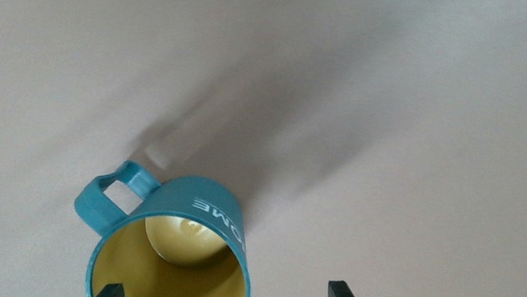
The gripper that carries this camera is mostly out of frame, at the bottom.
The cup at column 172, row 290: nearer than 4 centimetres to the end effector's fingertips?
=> No
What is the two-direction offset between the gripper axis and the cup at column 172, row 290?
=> 4.0 centimetres left, then 3.3 centimetres down
